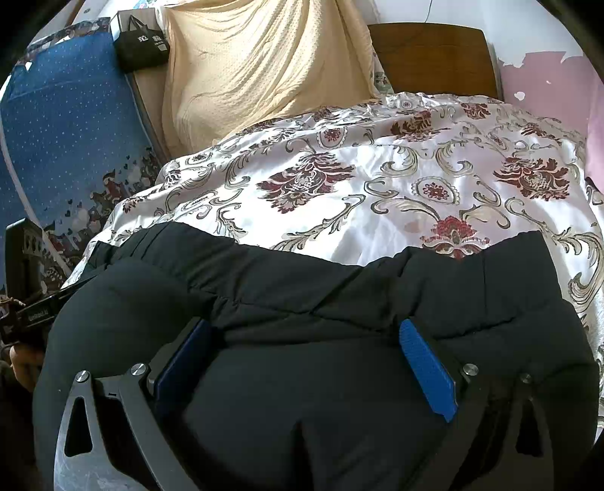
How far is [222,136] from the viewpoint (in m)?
0.92

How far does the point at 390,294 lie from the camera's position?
13.3cm

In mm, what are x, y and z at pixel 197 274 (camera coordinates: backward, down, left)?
(-143, 12, 71)

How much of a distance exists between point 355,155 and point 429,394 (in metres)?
0.38

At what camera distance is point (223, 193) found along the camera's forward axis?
1.241 ft

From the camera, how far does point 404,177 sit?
0.939 ft

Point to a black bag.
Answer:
[141, 41]

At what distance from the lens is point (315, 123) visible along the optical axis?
74.8cm

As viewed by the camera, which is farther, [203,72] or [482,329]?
[203,72]

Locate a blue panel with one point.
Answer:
(68, 143)

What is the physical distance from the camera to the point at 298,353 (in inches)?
4.46

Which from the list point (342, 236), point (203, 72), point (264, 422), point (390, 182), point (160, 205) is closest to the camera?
point (264, 422)

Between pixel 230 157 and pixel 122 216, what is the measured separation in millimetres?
301

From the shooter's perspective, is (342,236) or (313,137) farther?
(313,137)

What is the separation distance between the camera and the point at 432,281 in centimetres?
13.0

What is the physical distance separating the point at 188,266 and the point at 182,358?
0.08 metres

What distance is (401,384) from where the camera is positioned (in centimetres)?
8.5

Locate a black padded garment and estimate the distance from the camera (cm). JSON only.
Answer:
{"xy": [313, 377], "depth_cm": 9.6}

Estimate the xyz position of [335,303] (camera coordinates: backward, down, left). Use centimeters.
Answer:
(-12.8, 2.7, -1.8)

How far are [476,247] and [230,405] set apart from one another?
0.22 m
